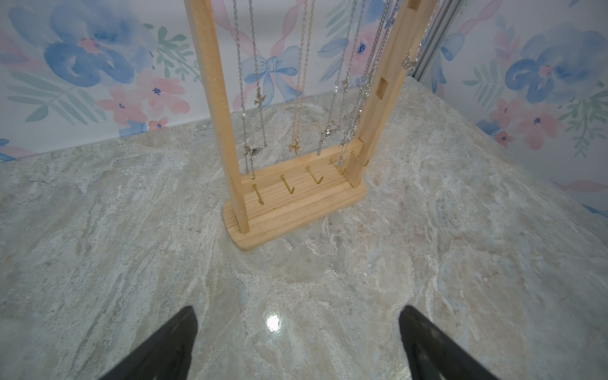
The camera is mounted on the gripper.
> Is the spot at (451, 123) more distant from the camera than 9.6 inches? Yes or no?
Yes
> Is the spot at (346, 149) more distant from the camera than 20 inches? Yes or no?
No
> Is the spot at (126, 246) more distant from the camera than 7 inches? Yes or no?
Yes
> Is the spot at (326, 228) more distant from the camera than 32 inches? Yes or no?
No
> Is the spot at (503, 325) more distant from the camera than 7 inches? Yes or no?
Yes
> Is the spot at (83, 17) more distant from the camera than 20 inches? Yes or no?
No
> Depth estimate for the spot at (302, 299), please. Report lengths in inches.
11 inches
> What's the distance between the spot at (83, 17) and the spot at (126, 246) (inches)?
12 inches
